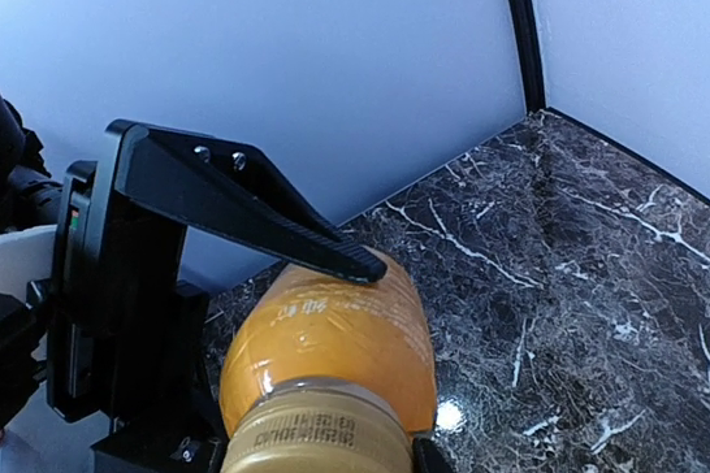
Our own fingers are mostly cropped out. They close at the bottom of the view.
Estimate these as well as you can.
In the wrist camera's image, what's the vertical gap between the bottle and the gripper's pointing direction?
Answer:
Up by 2.1 centimetres.
